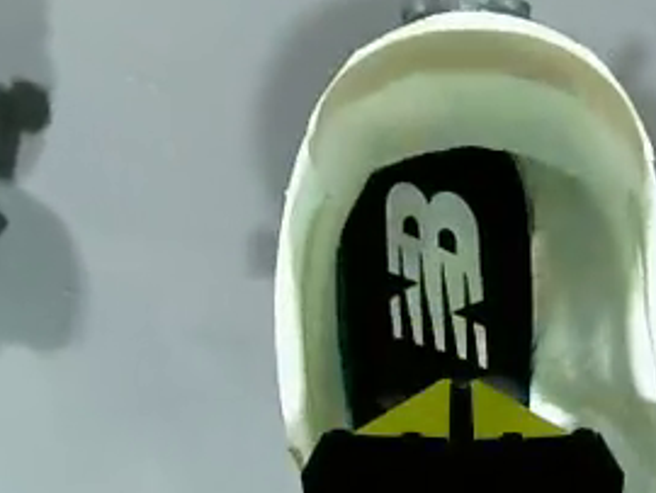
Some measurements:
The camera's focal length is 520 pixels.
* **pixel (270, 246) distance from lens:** 7.7 in
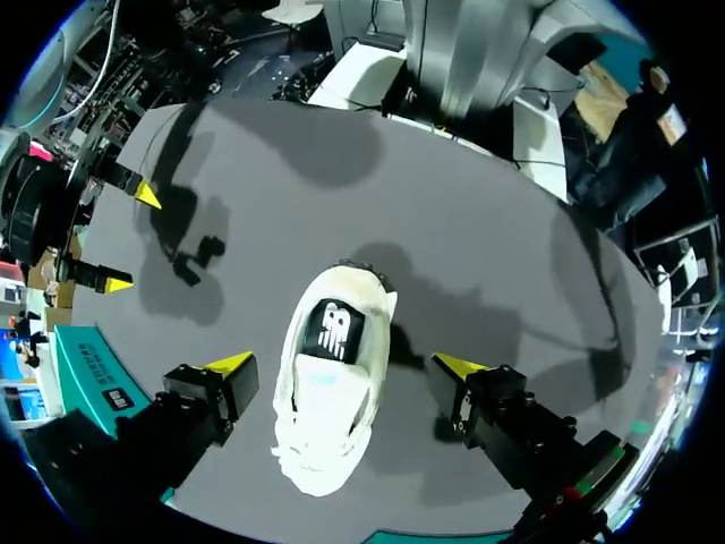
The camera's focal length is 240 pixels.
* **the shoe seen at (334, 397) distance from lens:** 7.3 in
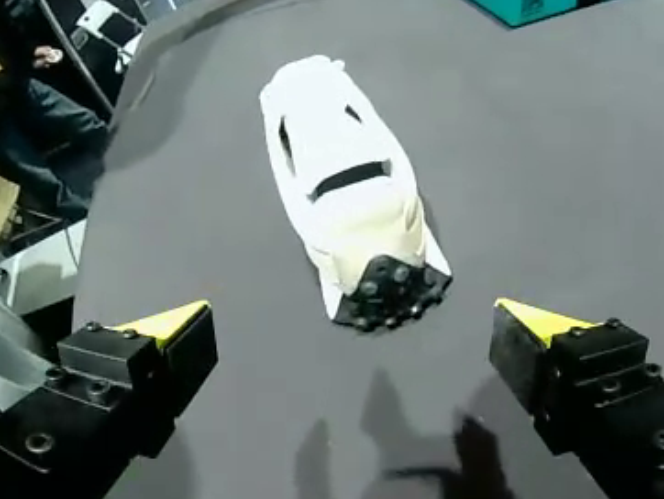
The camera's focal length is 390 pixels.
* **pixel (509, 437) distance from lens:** 8.4 in
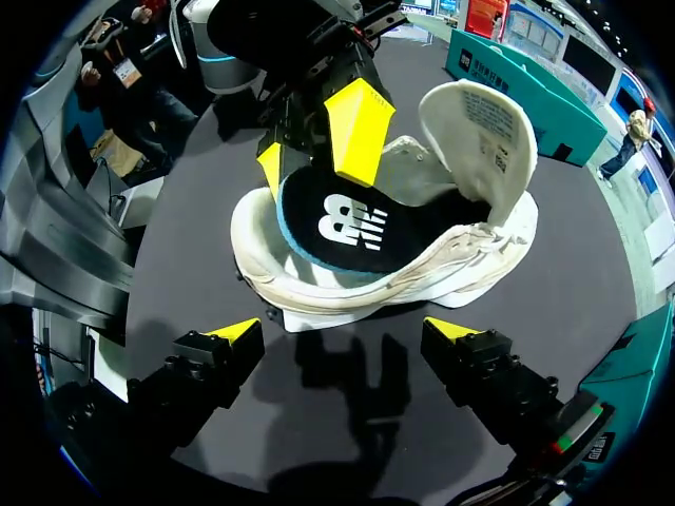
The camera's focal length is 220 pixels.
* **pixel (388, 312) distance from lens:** 7.5 in
